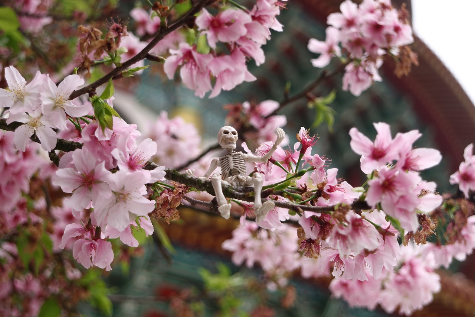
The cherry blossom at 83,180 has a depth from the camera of 330mm.
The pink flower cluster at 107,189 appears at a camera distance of 323mm.
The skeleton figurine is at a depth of 347mm.
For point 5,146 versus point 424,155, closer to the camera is point 424,155.
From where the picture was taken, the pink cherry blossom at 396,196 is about 303mm away.
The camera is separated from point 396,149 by 315mm.
